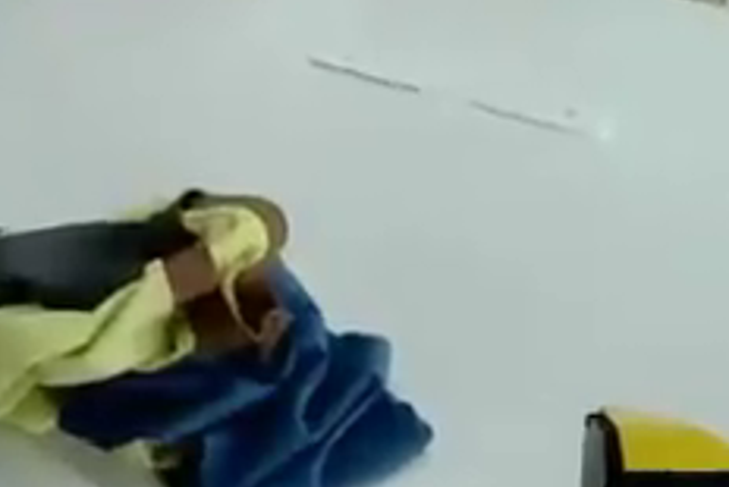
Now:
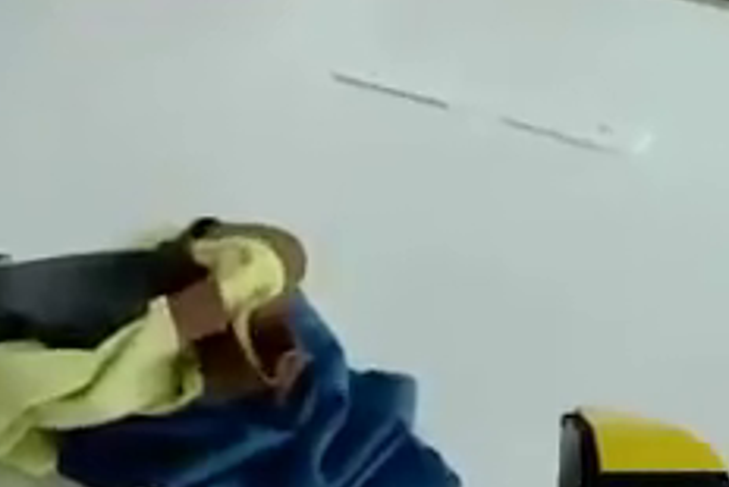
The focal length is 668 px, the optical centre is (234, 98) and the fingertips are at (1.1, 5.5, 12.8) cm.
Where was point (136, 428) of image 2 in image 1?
[133, 384]
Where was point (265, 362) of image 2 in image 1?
[251, 320]
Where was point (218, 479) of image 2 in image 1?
[210, 429]
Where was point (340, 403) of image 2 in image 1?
[320, 358]
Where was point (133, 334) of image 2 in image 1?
[129, 296]
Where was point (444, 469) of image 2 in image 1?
[417, 421]
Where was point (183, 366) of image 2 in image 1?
[175, 325]
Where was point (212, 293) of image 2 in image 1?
[202, 257]
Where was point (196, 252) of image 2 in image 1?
[186, 221]
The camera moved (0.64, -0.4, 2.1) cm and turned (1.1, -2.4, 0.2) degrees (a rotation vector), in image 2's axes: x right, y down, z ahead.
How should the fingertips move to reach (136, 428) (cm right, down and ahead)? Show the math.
In image 1: (133, 384)
Lens distortion: too large to triangulate
Depth ≈ 22.6 cm
Right of the camera ≈ -3.6 cm
Down from the camera ≈ 12.3 cm
Offset = (right, down, depth) - fingertips = (-3.6, 12.3, 22.6) - (1.1, 5.5, 12.8) = (-4.7, 6.8, 9.8) cm
Between the fingers? no
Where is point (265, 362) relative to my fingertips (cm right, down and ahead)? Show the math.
In image 1: (251, 320)
Lens distortion: too large to triangulate
Depth ≈ 24.8 cm
Right of the camera ≈ 1.2 cm
Down from the camera ≈ 10.4 cm
Offset = (right, down, depth) - fingertips = (1.2, 10.4, 24.8) - (1.1, 5.5, 12.8) = (0.1, 4.9, 12.0) cm
Between the fingers? no
